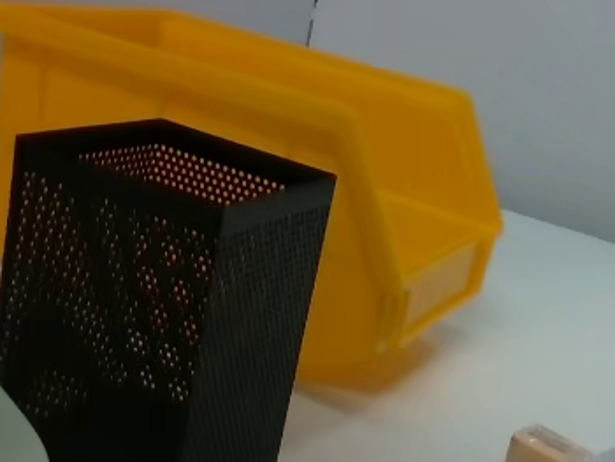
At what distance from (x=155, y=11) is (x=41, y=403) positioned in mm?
309

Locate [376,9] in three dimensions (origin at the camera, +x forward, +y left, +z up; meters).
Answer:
(0.903, -0.058, 0.185)

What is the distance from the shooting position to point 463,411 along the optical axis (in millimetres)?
456

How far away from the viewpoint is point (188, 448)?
314 mm

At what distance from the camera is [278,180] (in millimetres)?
357

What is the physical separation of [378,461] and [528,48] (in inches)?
21.56

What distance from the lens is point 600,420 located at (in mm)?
475

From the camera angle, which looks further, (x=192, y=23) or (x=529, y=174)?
(x=529, y=174)

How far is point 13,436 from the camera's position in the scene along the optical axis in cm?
26.3

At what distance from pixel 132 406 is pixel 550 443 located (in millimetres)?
177

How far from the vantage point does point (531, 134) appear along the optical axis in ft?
2.906

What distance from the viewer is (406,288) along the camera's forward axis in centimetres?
42.2

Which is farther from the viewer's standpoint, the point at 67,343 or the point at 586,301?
the point at 586,301

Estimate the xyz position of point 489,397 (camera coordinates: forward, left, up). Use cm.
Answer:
(47.6, -8.2, -7.5)

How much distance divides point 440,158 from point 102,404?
26.0cm

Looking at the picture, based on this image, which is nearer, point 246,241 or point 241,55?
point 246,241

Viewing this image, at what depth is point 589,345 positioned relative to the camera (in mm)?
569

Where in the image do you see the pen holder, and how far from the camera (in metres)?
(164,324), 0.304 metres

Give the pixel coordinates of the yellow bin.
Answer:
[343,197]

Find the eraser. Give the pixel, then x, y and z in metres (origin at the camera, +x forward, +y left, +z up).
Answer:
(549, 454), at (0.402, -0.092, -0.085)
